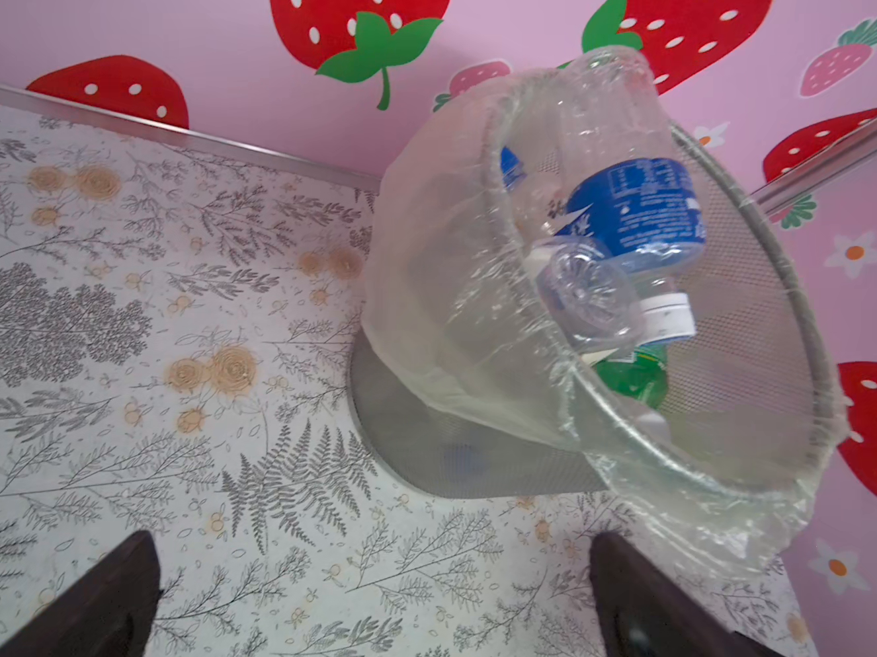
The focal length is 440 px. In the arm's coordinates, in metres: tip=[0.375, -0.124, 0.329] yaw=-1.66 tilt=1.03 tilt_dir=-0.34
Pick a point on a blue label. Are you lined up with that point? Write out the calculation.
Blue label: pixel (636, 201)
Spot straight below the gripper: (222, 572)
Gap right in the image ≈ 0.156 m
Gap up in the image ≈ 0.155 m
Image right, in the arm's axes = (cos(yaw), sin(yaw)) = (cos(-1.66), sin(-1.66)) = (-0.089, -0.996)
Image up, in the arm's axes = (-sin(yaw), cos(yaw)) = (0.996, -0.089)
Move = gap right × image right + gap up × image up = 0.156 × (-0.089, -0.996) + 0.155 × (0.996, -0.089) = (0.140, -0.169) m
New position = tip + move = (0.375, -0.124) + (0.140, -0.169) = (0.515, -0.293) m
Distance to move = √(0.140² + (-0.169)²) = 0.219 m
Lined up (within 0.02 m)? 0.219 ≥ 0.02, so no
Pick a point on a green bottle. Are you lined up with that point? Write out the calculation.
Green bottle: pixel (631, 375)
Spot straight below the gripper: (222, 572)
Gap right in the image ≈ 0.244 m
Gap up in the image ≈ 0.111 m
Image right, in the arm's axes = (cos(yaw), sin(yaw)) = (cos(-1.66), sin(-1.66)) = (-0.089, -0.996)
Image up, in the arm's axes = (-sin(yaw), cos(yaw)) = (0.996, -0.089)
Move = gap right × image right + gap up × image up = 0.244 × (-0.089, -0.996) + 0.111 × (0.996, -0.089) = (0.089, -0.253) m
New position = tip + move = (0.375, -0.124) + (0.089, -0.253) = (0.464, -0.377) m
Distance to move = √(0.089² + (-0.253)²) = 0.268 m
Lined up (within 0.02 m)? 0.268 ≥ 0.02, so no
